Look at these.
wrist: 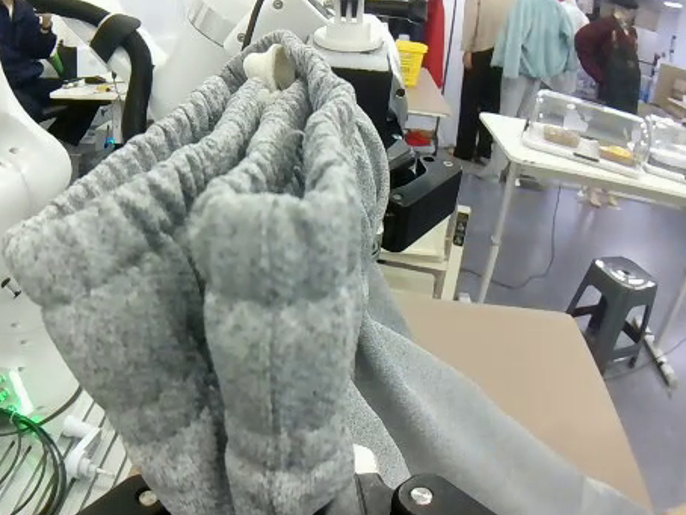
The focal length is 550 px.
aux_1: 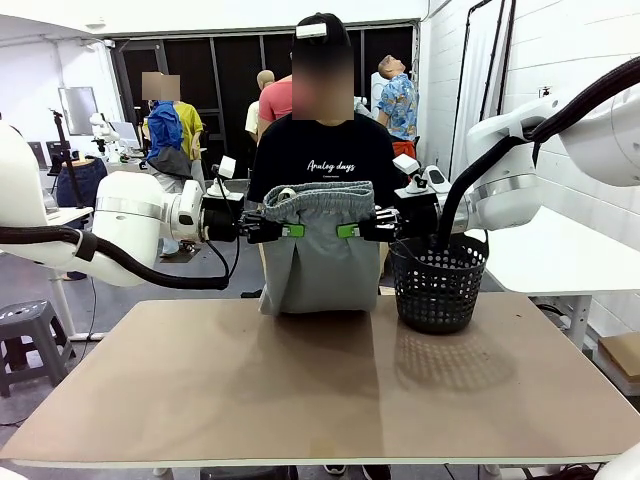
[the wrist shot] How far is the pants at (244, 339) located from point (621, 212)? about 14.4 feet
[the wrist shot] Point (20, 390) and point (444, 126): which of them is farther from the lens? point (444, 126)
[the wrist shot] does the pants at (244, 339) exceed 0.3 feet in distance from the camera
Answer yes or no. no
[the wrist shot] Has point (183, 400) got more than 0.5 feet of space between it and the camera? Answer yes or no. no
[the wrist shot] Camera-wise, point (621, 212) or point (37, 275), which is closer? point (37, 275)
